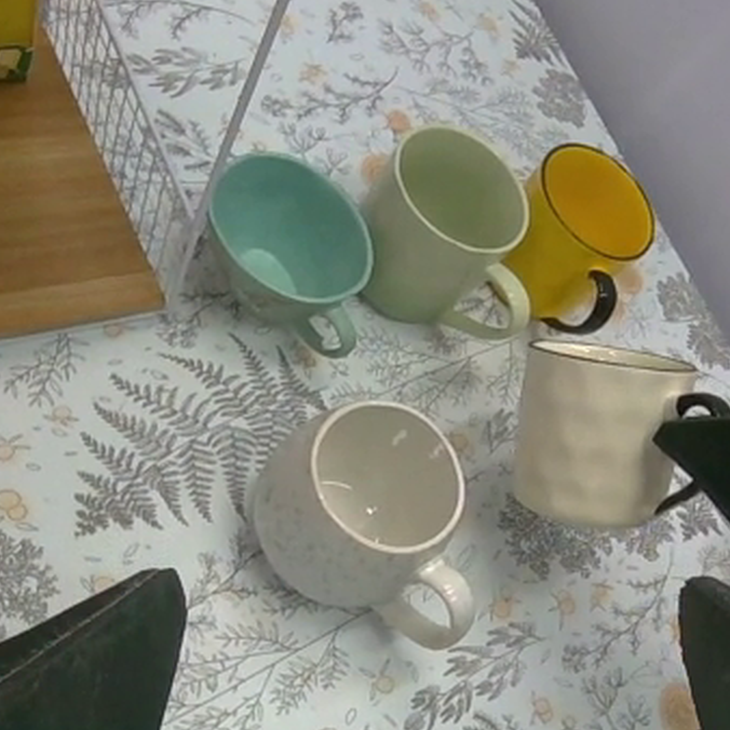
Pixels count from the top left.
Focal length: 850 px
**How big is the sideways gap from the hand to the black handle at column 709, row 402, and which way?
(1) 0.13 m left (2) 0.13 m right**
2

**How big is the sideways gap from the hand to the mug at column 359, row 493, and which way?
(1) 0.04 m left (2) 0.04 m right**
1

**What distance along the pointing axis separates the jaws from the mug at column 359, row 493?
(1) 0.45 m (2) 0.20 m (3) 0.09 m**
2

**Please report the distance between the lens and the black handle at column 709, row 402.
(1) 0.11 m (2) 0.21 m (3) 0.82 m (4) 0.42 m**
4

